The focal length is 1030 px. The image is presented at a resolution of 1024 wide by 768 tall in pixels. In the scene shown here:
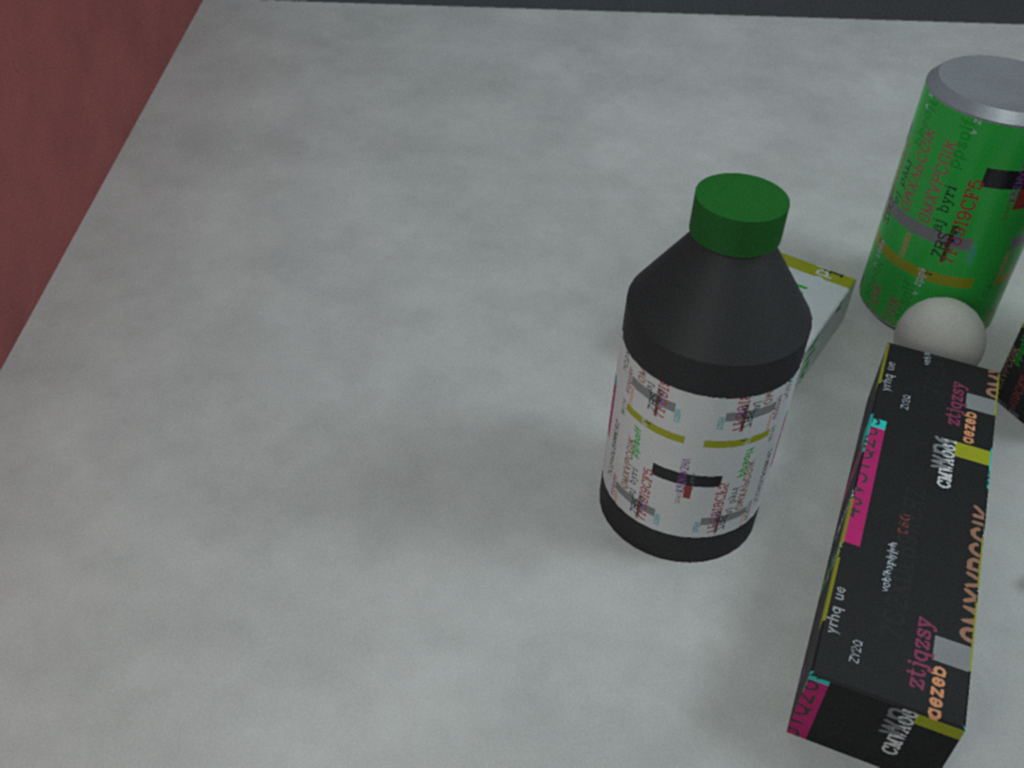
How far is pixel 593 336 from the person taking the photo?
499 millimetres

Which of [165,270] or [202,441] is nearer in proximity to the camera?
[202,441]

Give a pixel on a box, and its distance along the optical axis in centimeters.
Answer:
(904, 569), 35.2 centimeters

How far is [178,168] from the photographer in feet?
1.980

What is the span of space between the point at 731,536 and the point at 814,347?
0.406ft

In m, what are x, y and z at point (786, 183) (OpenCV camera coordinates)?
(0.165, -0.121, 0.619)

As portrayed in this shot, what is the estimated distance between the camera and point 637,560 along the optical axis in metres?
0.395

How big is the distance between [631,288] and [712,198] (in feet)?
0.154

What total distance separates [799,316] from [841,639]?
10.5cm

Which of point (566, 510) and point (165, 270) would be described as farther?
point (165, 270)

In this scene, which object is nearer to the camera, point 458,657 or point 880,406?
point 458,657

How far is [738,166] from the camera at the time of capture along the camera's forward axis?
63.2cm

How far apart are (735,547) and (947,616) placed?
85 mm

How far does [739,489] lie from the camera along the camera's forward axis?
37.3cm

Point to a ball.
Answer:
(943, 330)

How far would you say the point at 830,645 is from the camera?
327mm

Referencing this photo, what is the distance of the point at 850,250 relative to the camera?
56.6cm

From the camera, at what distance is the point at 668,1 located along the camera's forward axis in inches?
127.69

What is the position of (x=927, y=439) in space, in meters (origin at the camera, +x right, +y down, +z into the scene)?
(0.163, 0.022, 0.402)
